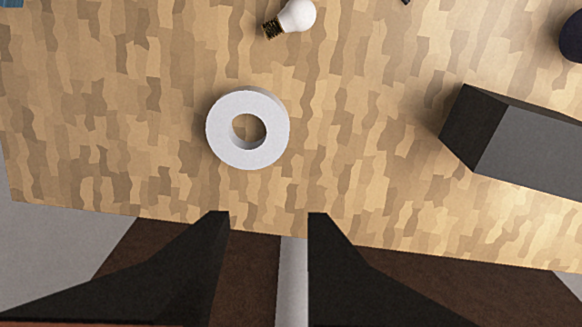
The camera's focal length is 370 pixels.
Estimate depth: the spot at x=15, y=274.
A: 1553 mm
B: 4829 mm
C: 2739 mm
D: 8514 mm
A: 1553 mm

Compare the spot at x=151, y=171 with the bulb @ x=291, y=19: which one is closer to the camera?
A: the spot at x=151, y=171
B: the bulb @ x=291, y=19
B: the bulb @ x=291, y=19

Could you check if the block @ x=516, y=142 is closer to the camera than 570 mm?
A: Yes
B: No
A: Yes

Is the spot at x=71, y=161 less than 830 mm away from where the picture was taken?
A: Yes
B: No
A: Yes

